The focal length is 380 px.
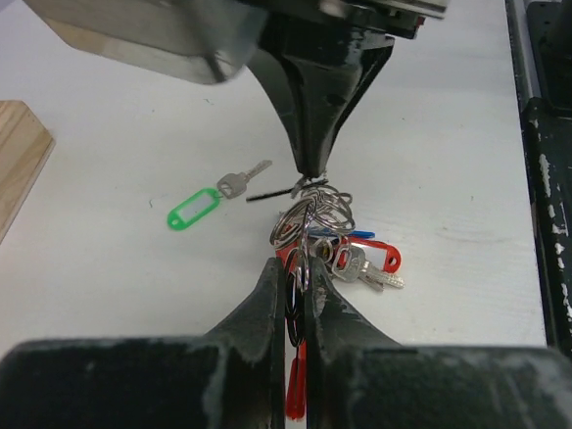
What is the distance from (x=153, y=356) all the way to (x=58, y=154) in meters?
0.411

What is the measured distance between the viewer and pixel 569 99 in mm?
340

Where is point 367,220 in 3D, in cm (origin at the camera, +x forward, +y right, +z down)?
(29.7, 6.4, 0.5)

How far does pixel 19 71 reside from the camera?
47.5 centimetres

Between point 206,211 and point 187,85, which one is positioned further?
point 187,85

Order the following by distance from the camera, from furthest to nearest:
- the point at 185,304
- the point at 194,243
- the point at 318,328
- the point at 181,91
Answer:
the point at 181,91
the point at 194,243
the point at 185,304
the point at 318,328

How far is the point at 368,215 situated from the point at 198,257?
136mm

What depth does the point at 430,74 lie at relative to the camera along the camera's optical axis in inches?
15.61

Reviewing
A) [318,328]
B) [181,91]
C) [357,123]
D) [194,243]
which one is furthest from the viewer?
[181,91]

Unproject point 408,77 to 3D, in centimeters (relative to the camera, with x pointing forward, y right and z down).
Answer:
(39.8, 13.0, -14.4)

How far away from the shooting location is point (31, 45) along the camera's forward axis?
0.511m

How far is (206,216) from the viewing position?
12.40 inches

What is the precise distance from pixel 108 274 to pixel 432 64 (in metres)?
0.378

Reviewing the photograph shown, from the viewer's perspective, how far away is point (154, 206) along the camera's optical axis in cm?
32.8

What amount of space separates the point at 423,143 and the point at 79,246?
30.4 centimetres

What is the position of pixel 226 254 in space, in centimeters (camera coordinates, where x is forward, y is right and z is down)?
(29.2, -4.5, 3.0)

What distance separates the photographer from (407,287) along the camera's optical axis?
0.262 metres

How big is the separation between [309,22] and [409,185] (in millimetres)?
233

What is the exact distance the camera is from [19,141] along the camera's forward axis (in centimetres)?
34.4

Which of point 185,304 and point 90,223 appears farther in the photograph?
point 90,223

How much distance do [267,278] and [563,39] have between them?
16.37 inches

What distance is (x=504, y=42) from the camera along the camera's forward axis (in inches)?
16.52

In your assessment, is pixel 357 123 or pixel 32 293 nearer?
pixel 32 293
